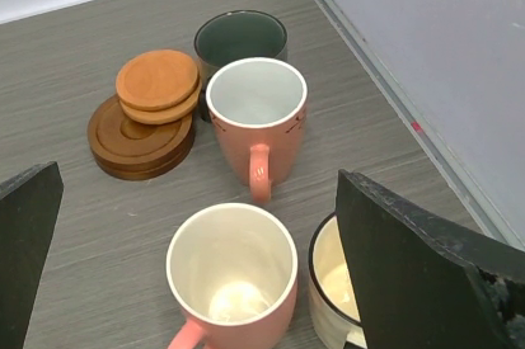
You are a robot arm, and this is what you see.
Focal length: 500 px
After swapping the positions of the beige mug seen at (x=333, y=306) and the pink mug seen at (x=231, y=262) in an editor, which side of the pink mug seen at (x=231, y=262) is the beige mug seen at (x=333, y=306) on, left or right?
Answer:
left
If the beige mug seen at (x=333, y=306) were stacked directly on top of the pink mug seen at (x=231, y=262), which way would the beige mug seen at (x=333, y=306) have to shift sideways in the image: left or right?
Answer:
left
